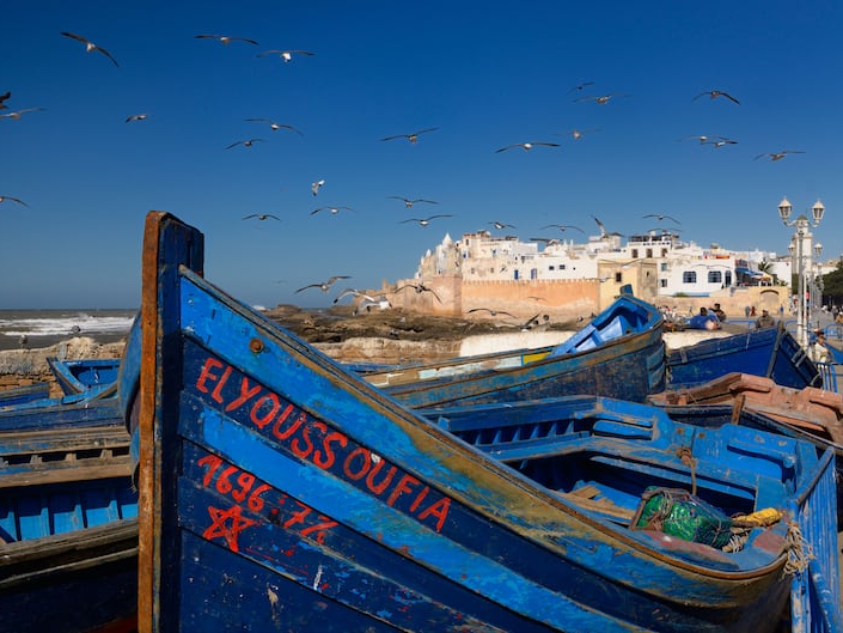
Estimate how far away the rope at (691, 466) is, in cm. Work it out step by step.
Opposite edges: (679, 447), (696, 494)
Real size ≈ 38.1 cm
Size in the image = √((696 - 679)² + (494 - 447)²) = 50 px
Focal length ≈ 610 px
Distance from the camera = focal length × real size / size in the image = 610 × 38.1 / 50 = 464.8 cm
